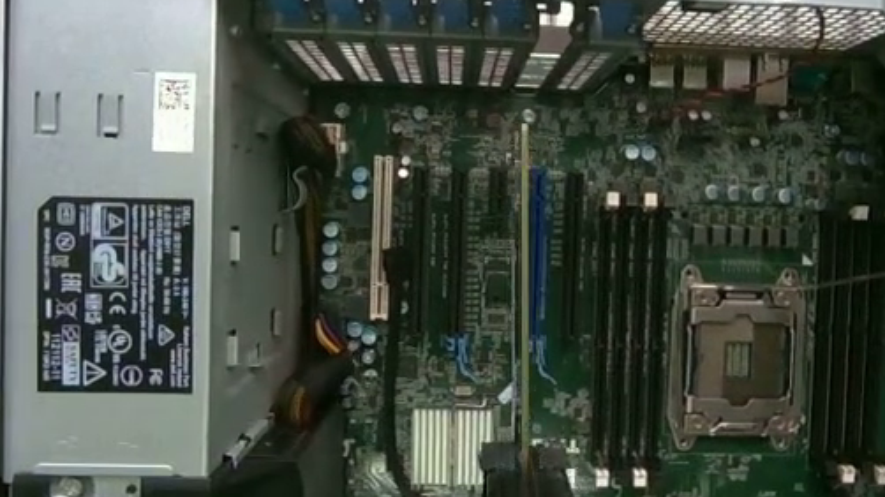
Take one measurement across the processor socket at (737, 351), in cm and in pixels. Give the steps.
Physical span ≈ 8.3 cm
Edge pixels: (735, 436), (740, 286)
Apparent span = √((740 − 735)² + (436 − 286)²) = 150 px
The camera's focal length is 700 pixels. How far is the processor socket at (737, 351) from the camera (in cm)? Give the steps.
Distance = focal length × physical span ÷ apparent span = 700 × 8.3 ÷ 150 = 38.7 cm
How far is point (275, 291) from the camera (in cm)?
32.1
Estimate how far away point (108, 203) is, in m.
0.23
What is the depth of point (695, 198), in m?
0.38
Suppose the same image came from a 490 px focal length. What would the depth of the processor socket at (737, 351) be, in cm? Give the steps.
Distance = focal length × physical span ÷ apparent span = 490 × 8.3 ÷ 150 = 27.1 cm
